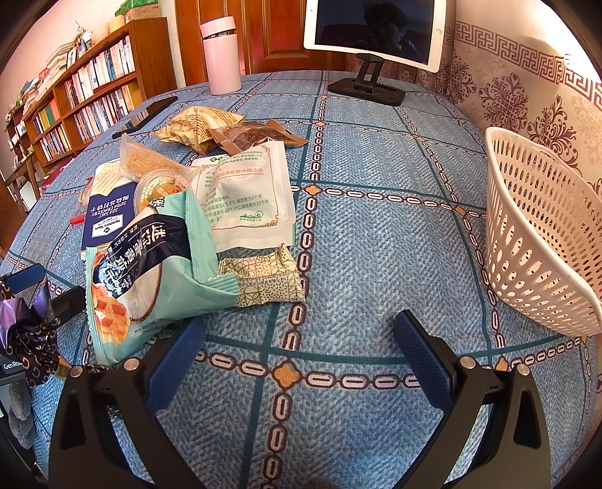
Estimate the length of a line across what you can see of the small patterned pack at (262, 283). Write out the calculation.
Real span ≈ 2.3 cm
Edge pixels: (255, 256), (267, 302)
Span in pixels = √((267 − 255)² + (302 − 256)²) = 48 px
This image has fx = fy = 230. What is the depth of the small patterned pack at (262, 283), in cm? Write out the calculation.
Depth = focal length × real span / span in pixels = 230 × 2.3 / 48 = 11.0 cm
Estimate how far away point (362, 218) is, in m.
0.15
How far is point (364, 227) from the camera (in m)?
0.15
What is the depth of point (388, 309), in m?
0.11
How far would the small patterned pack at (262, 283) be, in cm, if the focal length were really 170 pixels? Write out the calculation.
Depth = focal length × real span / span in pixels = 170 × 2.3 / 48 = 8.1 cm
